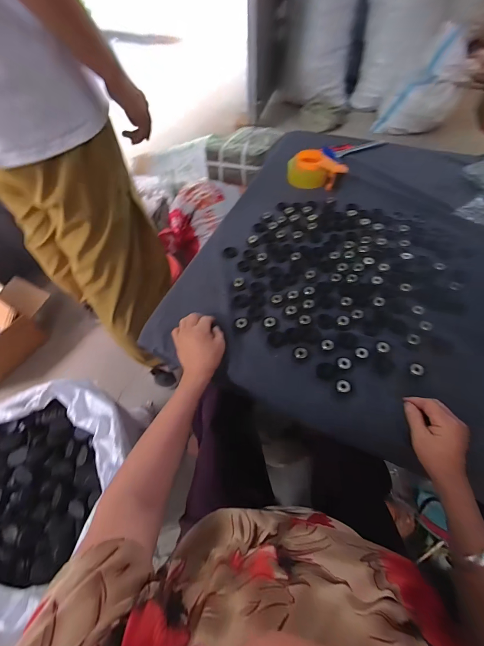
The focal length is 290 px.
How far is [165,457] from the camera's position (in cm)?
40.3

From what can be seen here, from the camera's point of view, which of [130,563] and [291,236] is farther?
[291,236]

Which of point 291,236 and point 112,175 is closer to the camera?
point 112,175

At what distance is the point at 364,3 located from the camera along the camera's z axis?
72.08 inches

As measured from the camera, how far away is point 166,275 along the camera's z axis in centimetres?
82.4

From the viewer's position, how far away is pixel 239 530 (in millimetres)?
302

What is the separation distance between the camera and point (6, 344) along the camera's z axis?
3.352 feet

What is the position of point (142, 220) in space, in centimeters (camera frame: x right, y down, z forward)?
(-23.7, -24.3, 68.0)

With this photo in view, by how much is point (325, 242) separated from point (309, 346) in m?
0.295

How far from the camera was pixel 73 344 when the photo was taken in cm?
116.2

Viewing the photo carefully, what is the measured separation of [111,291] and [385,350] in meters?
0.611

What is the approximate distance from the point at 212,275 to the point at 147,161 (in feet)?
3.769

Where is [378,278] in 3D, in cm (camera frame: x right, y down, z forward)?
(29.3, -9.5, 61.6)

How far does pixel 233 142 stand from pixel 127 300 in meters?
0.798

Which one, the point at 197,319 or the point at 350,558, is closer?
the point at 350,558

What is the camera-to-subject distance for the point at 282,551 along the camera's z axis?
0.908 feet

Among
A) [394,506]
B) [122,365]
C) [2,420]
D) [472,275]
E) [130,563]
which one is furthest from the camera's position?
[122,365]

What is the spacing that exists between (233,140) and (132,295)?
2.630ft

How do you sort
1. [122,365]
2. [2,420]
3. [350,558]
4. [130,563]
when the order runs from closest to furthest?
[130,563], [350,558], [2,420], [122,365]

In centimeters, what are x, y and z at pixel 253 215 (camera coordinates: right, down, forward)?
(3.2, -28.7, 76.9)

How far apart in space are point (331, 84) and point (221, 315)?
2535 mm

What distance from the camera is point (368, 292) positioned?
1.948ft

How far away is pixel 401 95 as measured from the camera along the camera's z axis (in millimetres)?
1810
